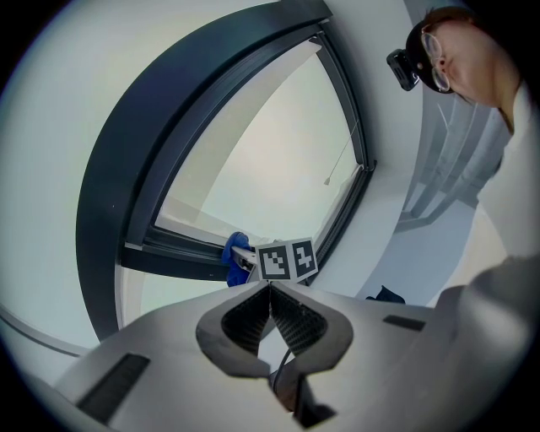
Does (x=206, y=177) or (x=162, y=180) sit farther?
(x=206, y=177)

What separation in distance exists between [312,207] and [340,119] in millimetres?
450

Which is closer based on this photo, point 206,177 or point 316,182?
point 206,177

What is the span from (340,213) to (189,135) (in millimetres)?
806

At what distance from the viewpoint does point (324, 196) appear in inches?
24.13

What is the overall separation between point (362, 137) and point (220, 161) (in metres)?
0.684

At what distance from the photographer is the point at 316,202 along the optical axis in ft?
1.947

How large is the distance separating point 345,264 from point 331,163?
22.38 inches

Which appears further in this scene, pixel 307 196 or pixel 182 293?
pixel 307 196

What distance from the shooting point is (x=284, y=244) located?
183 mm

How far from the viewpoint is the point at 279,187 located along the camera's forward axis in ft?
1.356

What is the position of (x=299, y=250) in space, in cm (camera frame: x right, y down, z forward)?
(4.8, 5.0, 19.0)

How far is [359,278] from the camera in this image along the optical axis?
58.0 centimetres

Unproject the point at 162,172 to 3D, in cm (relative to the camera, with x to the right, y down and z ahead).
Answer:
(-15.7, -6.7, 15.0)

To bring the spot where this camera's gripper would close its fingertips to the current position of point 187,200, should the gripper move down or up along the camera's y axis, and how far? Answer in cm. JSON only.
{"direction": "up", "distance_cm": 9.4}

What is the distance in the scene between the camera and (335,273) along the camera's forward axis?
2.216 feet

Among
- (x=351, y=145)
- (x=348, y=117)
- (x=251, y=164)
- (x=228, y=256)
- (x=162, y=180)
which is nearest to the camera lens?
(x=162, y=180)

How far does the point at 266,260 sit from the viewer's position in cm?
19.7

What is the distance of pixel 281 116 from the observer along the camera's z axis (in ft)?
1.005

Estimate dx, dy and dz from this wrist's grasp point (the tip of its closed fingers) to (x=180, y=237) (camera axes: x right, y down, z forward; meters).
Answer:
(-0.188, -0.014, 0.116)

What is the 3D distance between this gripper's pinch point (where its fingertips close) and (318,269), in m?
0.746

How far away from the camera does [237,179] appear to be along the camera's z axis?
0.317 m

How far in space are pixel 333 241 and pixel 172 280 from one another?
0.804 meters

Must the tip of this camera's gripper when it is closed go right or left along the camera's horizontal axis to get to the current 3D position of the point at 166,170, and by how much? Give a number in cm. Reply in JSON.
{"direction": "left", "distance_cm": 16.0}

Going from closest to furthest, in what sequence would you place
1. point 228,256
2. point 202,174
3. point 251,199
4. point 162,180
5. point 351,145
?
point 162,180 < point 202,174 < point 228,256 < point 251,199 < point 351,145

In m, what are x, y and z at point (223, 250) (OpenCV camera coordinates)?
(-0.114, 0.080, 0.302)

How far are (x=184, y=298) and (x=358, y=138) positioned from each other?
1035 mm
